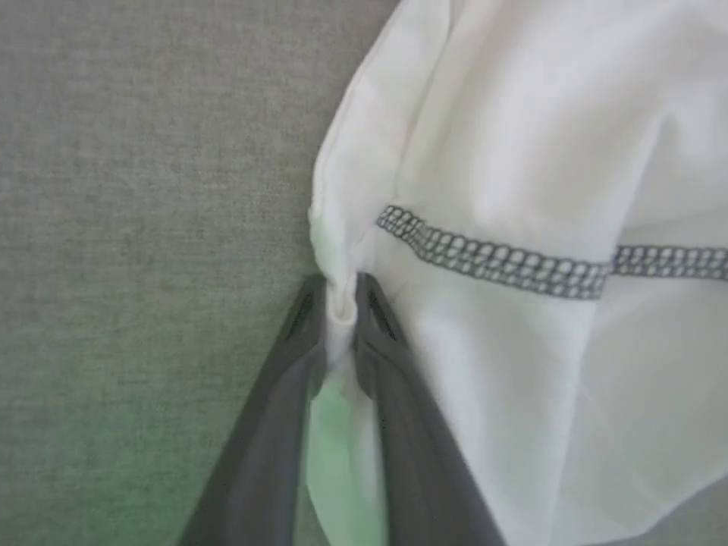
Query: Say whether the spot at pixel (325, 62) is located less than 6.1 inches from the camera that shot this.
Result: yes
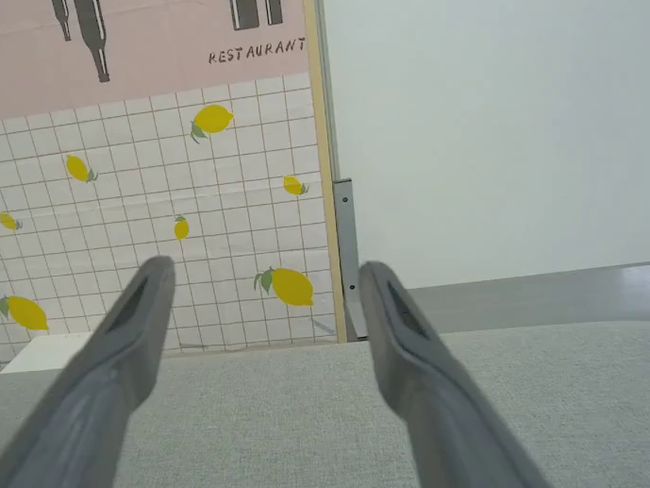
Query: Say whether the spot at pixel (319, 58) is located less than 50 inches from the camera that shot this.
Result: yes
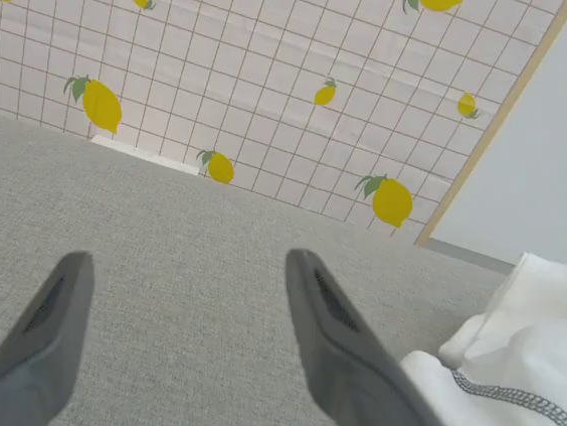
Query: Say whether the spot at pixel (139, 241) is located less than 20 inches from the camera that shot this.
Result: yes
